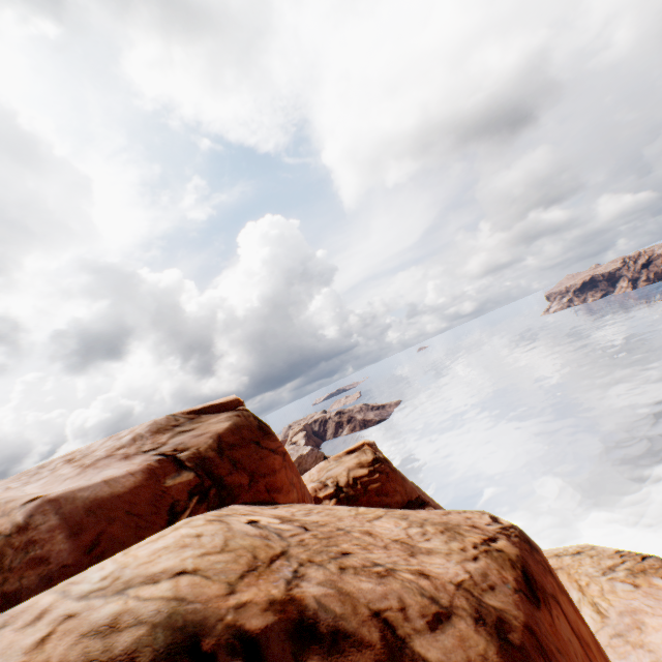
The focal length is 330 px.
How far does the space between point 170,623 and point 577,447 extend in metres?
64.2

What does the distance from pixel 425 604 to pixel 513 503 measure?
167ft

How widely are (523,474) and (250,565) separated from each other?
192 ft

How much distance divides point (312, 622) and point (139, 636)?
1829 mm

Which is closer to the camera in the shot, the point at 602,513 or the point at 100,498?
the point at 100,498

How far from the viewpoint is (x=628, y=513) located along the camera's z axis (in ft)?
116

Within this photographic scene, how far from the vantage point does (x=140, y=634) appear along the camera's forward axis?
321 centimetres

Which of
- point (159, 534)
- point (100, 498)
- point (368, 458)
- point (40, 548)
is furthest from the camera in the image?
point (368, 458)

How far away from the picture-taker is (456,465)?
63.5 m

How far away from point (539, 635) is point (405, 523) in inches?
129

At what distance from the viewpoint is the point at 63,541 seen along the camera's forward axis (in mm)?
6359

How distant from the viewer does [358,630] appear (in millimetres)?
3943

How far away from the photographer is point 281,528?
6.77 metres

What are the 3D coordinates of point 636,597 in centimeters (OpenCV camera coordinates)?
(1071, 933, 1159)

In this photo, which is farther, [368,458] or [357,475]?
[368,458]

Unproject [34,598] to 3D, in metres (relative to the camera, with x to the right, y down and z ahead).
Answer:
(-3.46, 3.12, 3.87)

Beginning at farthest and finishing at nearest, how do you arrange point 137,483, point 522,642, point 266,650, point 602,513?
point 602,513
point 137,483
point 522,642
point 266,650

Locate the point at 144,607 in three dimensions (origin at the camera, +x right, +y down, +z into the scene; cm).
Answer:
(-200, 297, 355)

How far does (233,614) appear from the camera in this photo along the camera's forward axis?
3650mm

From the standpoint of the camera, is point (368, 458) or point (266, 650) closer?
point (266, 650)

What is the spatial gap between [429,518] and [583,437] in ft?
197

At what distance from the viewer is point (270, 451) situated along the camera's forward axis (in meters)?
12.3

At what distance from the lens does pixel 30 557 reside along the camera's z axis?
5844 millimetres
